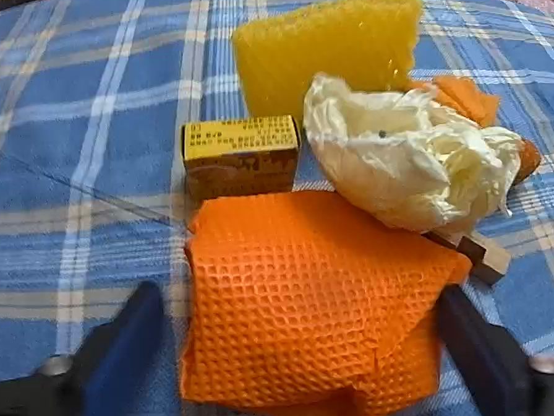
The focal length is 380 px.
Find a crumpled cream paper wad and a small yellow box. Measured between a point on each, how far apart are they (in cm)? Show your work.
Crumpled cream paper wad: at (407, 158), depth ≈ 9.3 cm
Small yellow box: at (241, 155), depth ≈ 12.8 cm
Gap across the image ≈ 4.7 cm
Depth gap = 12.8 - 9.3 = 3.5 cm
Distance = √(gap across the image² + depth gap²) = √(4.7² + 3.5²) = 5.9 cm
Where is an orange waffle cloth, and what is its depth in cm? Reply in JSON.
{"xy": [314, 319], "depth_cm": 9.0}
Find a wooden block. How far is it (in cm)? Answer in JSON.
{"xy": [484, 260], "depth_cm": 12.8}
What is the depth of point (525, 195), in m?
0.16
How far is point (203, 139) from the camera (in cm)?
12.9
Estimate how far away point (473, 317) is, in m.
0.09
